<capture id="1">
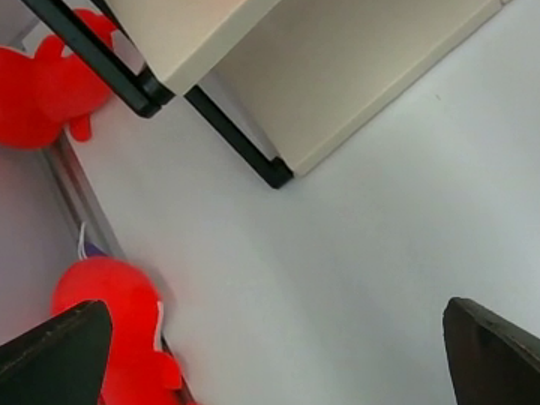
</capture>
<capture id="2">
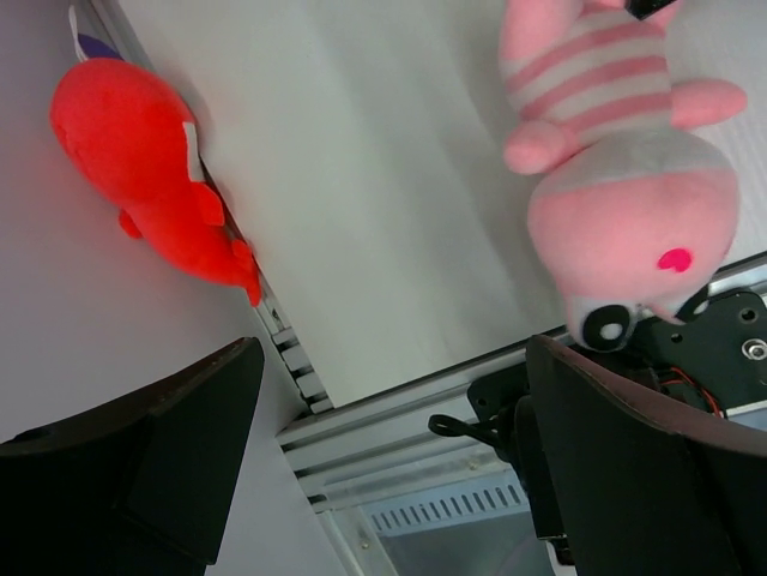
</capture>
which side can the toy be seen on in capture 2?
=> left
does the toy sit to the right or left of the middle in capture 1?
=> left
